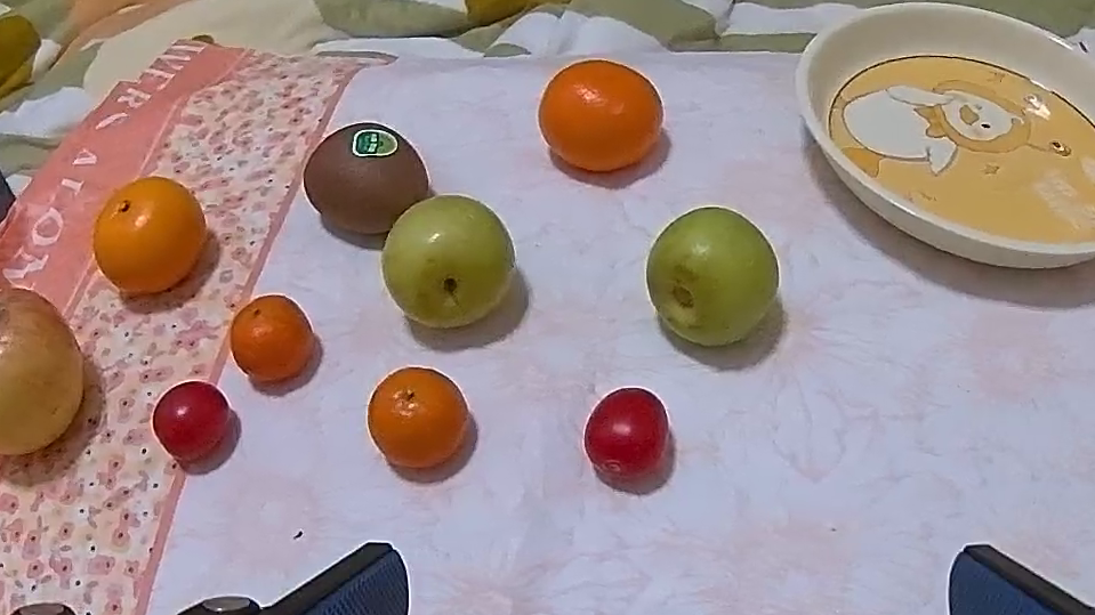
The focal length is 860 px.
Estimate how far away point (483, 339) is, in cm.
34.8
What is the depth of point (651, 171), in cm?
40.8
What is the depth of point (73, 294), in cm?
36.4
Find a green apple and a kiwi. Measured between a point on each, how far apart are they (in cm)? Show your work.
Green apple: pixel (714, 274), depth ≈ 31.4 cm
Kiwi: pixel (364, 171), depth ≈ 36.0 cm
Difference in the image plane ≈ 16.2 cm
Depth difference = 36.0 − 31.4 = 4.6 cm
Total distance = √(difference in the image plane² + depth difference²) = √(16.2² + 4.6²) = 16.8 cm
